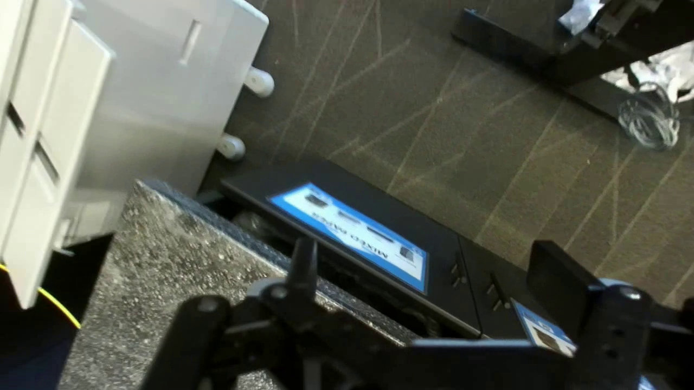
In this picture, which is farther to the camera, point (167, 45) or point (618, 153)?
point (618, 153)

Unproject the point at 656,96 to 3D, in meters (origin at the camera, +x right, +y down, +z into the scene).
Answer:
(0.607, -0.200, 0.784)

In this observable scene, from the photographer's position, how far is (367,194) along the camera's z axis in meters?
1.010

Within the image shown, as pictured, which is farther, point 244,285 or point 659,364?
point 244,285

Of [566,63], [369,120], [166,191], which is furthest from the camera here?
[369,120]

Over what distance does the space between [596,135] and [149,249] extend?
3.824 ft

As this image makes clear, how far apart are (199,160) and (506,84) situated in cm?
94.2

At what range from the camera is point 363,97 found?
123.4 centimetres

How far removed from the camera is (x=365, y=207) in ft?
2.870

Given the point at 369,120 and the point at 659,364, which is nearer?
the point at 659,364

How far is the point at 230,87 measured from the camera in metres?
1.186

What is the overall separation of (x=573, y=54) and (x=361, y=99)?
1.887 ft

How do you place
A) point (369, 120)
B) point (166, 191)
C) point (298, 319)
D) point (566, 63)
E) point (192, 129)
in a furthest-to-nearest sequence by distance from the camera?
1. point (369, 120)
2. point (192, 129)
3. point (566, 63)
4. point (166, 191)
5. point (298, 319)

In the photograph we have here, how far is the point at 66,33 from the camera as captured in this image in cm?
56.8

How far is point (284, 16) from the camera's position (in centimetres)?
123.7

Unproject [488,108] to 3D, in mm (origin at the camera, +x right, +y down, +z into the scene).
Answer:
(410, -262, 1167)

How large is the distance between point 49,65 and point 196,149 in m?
0.590

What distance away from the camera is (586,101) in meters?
1.091

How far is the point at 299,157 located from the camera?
1.313m

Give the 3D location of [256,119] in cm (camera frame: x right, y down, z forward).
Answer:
(-30.5, -26.0, 132.4)

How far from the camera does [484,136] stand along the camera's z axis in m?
1.182

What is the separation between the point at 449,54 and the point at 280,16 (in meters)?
0.532

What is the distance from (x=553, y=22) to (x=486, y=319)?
0.895m
